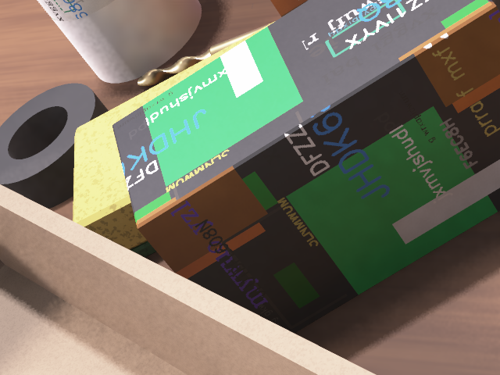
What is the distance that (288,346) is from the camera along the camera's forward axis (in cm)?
34.7

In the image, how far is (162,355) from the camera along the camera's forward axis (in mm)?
479

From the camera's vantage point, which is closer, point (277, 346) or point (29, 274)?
point (277, 346)

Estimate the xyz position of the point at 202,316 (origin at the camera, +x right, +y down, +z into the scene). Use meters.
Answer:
(-0.013, 0.035, 0.376)

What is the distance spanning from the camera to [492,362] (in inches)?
16.16

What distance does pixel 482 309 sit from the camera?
0.427m

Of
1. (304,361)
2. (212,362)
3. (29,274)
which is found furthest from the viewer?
(29,274)

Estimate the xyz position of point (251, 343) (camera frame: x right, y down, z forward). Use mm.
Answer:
(1, 40, 359)

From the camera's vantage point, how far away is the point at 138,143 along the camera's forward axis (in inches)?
18.04

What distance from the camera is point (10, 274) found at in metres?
0.573

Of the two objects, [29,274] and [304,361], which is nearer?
[304,361]

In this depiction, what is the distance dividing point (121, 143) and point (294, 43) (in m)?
0.067

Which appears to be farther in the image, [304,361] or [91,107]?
[91,107]

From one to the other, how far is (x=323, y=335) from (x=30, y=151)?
8.71 inches

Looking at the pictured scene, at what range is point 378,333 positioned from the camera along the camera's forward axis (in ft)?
1.455

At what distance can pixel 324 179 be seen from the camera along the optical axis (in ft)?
1.412

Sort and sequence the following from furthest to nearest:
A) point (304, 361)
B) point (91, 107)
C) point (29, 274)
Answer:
point (91, 107) → point (29, 274) → point (304, 361)

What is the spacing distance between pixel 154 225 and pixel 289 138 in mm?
50

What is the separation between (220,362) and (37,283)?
16.7 centimetres

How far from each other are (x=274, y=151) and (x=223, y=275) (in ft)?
0.156

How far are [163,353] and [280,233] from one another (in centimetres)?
6.7

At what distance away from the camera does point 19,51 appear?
72.1 cm

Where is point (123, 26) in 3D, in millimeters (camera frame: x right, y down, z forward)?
(-56, -72, 619)
